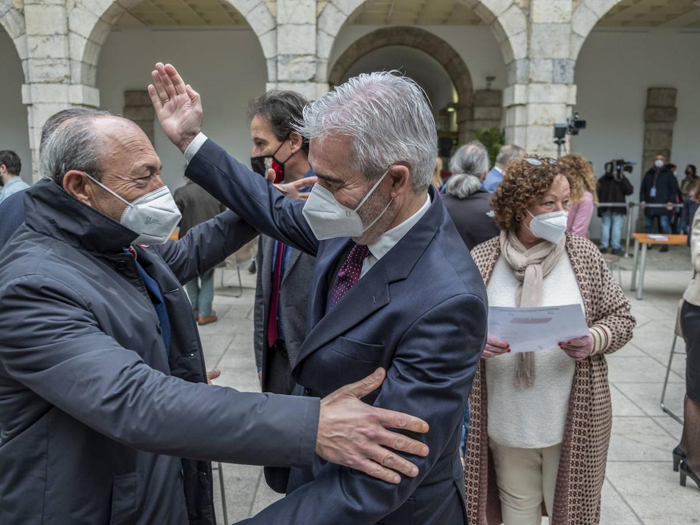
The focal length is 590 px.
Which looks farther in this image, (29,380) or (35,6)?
(35,6)

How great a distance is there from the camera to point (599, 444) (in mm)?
2350

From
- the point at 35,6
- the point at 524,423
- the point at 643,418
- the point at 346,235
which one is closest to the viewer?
the point at 346,235

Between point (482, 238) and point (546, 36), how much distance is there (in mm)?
6464

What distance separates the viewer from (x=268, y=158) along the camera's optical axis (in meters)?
2.77

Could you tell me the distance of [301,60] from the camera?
9.07 meters

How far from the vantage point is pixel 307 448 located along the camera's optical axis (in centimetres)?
114

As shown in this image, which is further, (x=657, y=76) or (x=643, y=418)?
(x=657, y=76)

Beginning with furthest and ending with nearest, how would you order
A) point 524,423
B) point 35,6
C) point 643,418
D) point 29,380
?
point 35,6, point 643,418, point 524,423, point 29,380

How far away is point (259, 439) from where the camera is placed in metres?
1.14

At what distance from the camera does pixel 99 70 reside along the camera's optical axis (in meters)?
13.3

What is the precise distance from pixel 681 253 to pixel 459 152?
947 cm

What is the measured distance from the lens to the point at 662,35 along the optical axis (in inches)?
538

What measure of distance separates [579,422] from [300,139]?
1.68 meters

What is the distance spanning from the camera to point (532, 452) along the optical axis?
2.47m

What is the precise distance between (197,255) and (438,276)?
3.91 ft

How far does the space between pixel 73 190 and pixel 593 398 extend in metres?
2.00

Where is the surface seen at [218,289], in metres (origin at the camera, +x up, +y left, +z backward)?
(-0.41, 2.00, -8.96)

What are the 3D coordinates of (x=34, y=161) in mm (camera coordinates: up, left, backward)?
(1582, 4966, -9217)

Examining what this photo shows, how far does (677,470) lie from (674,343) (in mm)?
1112

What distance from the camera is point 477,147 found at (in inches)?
187

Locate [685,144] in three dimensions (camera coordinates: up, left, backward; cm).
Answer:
(274, -783, -1395)

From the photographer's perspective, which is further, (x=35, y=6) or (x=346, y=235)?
(x=35, y=6)
